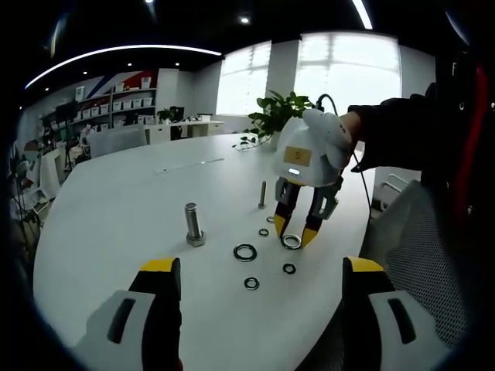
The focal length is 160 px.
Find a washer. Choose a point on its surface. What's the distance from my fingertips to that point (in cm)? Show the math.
Where the fingertips would meet: at (262, 265), depth ≈ 11.6 cm
Washer: at (241, 246), depth ≈ 24.6 cm
Ahead = object depth − fingertip depth = 24.6 − 11.6 = 13.0 cm
Right of the fingertips ≈ -3.0 cm
Down from the fingertips ≈ 3.3 cm
Straight-line distance = √(ahead² + right² + down²) = √(13.0² + (-3.0)² + 3.3²) = 13.7 cm
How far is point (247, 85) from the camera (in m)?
3.179
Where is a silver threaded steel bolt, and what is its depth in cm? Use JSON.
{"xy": [264, 185], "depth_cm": 33.4}
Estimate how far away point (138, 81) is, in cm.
315.9
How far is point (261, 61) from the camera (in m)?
2.741
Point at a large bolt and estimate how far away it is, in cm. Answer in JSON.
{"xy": [195, 237], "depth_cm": 23.2}
